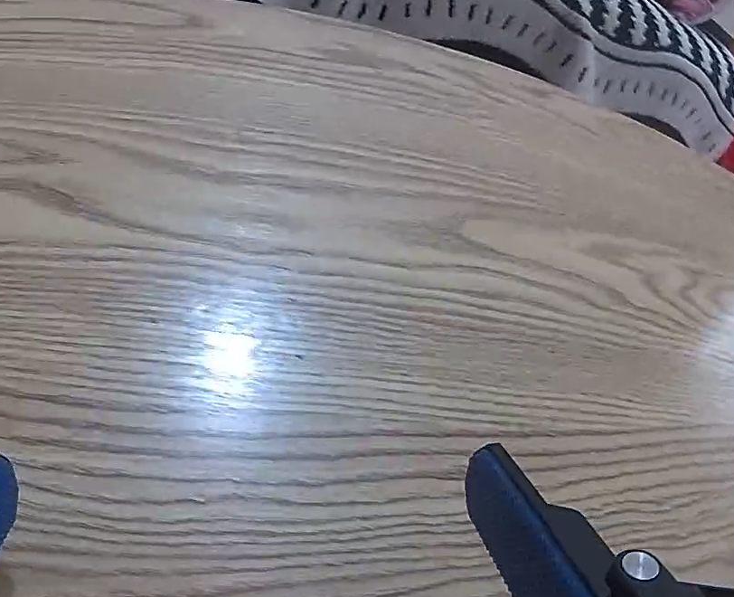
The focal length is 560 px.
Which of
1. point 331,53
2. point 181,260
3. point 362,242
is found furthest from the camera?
point 331,53

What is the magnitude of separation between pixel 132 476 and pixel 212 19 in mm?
282

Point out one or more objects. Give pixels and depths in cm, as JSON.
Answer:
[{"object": "light wood-grain table", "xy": [144, 217], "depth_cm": 19.3}]

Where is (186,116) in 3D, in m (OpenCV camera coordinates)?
(-0.081, -0.085, 0.238)

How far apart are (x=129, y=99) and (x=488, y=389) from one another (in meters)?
0.202

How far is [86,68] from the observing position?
0.239 meters

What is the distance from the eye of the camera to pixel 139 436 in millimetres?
145

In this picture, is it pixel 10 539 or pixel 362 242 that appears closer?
pixel 10 539

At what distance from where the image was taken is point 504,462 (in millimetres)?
109

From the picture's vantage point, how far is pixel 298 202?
227 millimetres

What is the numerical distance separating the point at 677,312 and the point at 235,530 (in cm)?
27.1

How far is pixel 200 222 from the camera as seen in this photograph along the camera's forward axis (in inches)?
7.93

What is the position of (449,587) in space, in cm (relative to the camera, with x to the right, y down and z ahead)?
(2.9, 8.6, 15.2)

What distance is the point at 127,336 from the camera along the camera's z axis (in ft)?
0.533

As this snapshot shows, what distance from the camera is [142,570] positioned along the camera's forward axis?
123 millimetres

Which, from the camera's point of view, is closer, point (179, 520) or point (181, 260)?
point (179, 520)

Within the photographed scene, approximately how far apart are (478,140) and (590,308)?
118 millimetres

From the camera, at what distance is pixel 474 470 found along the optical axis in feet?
0.385
